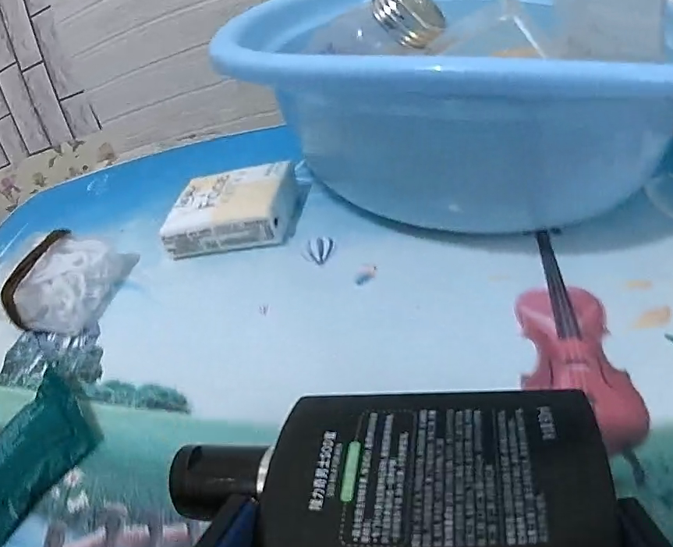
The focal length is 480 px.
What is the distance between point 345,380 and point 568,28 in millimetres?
144

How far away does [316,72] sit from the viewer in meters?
0.13

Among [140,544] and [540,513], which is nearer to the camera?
[540,513]

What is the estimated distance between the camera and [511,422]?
0.11m

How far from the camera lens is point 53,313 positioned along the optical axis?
21.9 centimetres

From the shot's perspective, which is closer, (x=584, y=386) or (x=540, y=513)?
(x=540, y=513)

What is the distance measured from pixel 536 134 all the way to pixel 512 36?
4.2 centimetres

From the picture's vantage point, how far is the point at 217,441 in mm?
158

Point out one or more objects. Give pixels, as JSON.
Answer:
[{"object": "clear bottle", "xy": [394, 26]}, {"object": "blue basin", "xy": [479, 99]}]

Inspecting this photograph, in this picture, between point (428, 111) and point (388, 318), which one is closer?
point (428, 111)

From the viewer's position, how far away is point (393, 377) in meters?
0.16

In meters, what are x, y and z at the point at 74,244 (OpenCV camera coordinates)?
(-0.148, -0.023, 0.241)

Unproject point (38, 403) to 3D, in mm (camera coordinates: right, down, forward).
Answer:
(-138, 49, 181)

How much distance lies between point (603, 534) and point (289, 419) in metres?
0.09

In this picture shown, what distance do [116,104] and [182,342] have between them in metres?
0.78

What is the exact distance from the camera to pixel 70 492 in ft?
0.51

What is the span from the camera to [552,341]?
0.521 feet

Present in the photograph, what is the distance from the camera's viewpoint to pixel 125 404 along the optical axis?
181mm
